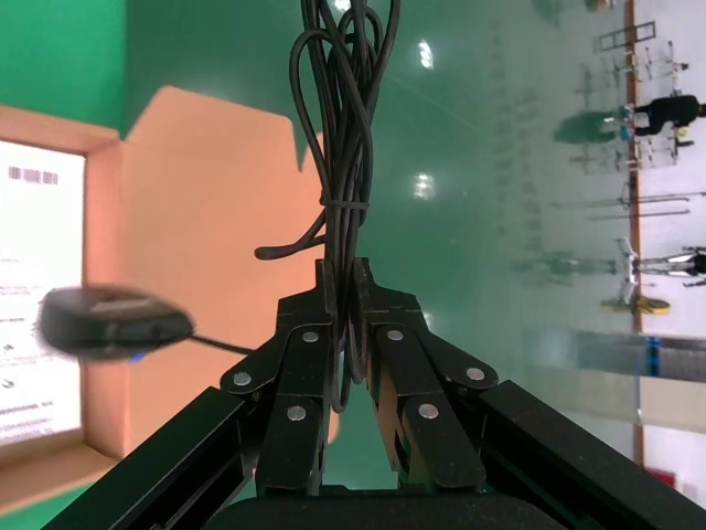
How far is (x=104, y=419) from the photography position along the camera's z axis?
330mm

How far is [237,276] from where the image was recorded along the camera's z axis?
0.402 metres

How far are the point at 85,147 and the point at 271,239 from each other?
16.6cm

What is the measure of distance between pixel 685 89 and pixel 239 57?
15.383 feet

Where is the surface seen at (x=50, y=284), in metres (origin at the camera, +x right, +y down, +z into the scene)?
(-0.219, 0.014, 0.329)

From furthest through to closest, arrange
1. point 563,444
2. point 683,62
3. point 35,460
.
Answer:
point 683,62 → point 35,460 → point 563,444

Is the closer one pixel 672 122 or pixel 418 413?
pixel 418 413

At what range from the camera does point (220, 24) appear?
0.502 metres

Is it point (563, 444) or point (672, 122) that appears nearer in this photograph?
point (563, 444)

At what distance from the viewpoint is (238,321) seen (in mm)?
400

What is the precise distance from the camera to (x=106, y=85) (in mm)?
383

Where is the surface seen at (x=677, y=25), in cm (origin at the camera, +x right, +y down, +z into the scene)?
(254.0, -187.8, 399.9)

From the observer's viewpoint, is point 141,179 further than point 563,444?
Yes

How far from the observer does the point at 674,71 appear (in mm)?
4026

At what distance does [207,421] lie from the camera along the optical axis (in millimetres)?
86

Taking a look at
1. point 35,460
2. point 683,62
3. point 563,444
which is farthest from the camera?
point 683,62

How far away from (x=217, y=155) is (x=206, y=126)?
24mm

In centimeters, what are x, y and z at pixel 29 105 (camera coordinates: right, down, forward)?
(-23.8, -11.7, 33.3)

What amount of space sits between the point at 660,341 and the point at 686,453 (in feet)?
3.356

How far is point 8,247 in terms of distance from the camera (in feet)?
1.011

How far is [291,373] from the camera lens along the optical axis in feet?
0.327

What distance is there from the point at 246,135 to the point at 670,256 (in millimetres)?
5060

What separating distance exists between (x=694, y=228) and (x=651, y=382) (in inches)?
59.37
